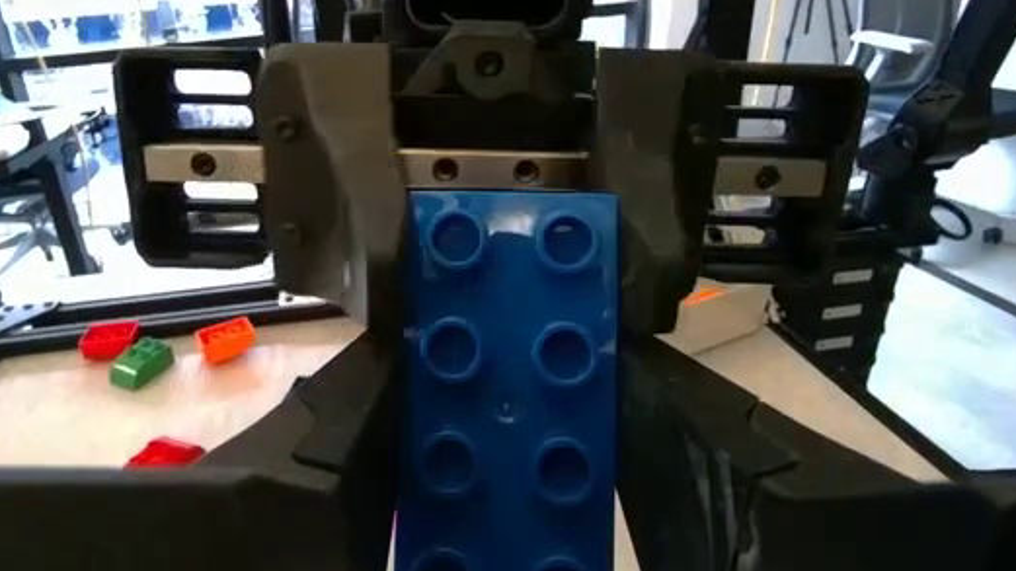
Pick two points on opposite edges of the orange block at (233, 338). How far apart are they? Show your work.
Physical size ≈ 4.7 cm
Edge pixels: (202, 349), (254, 332)
Size in pixels = √((254 - 202)² + (349 - 332)²) = 55 px
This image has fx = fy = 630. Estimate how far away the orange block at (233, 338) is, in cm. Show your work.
Distance from the camera = focal length × physical size / size in pixels = 630 × 4.7 / 55 = 53.8 cm
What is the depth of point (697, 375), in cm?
8.2
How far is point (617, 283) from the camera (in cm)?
9.1
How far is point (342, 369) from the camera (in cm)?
8.5
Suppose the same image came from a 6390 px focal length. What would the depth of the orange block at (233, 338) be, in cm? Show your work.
Distance from the camera = focal length × physical size / size in pixels = 6390 × 4.7 / 55 = 546.1 cm
